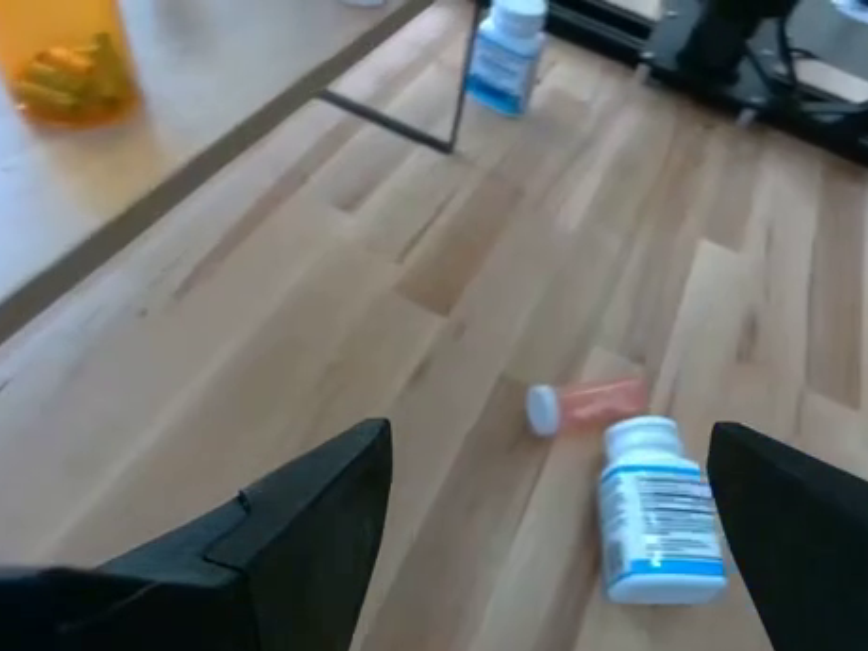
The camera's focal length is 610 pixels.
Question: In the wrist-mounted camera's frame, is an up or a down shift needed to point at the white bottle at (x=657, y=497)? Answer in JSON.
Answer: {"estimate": "down"}

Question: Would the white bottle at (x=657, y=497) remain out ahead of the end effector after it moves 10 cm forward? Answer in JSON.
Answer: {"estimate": true}

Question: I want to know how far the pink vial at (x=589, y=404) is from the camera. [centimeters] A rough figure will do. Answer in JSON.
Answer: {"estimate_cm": 34}

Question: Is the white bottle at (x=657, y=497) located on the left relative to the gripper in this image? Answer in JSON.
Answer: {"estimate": false}

